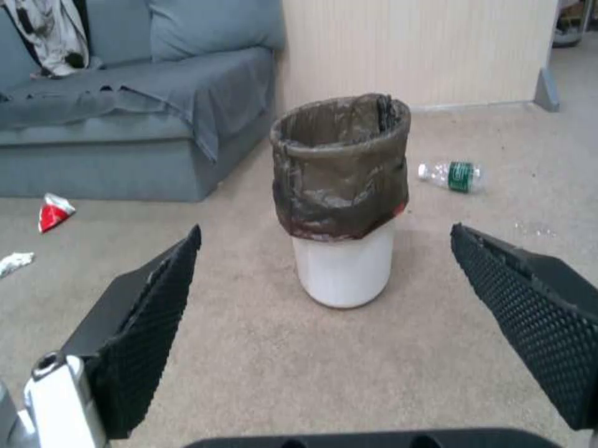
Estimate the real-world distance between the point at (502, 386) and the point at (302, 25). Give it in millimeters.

About 1422 mm

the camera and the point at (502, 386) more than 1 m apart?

No

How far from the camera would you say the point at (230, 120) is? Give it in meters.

About 1.120 m

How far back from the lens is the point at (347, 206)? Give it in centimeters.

About 49.3 cm

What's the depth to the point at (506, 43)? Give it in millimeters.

About 1323 mm

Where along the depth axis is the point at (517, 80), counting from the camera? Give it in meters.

About 1.371 m

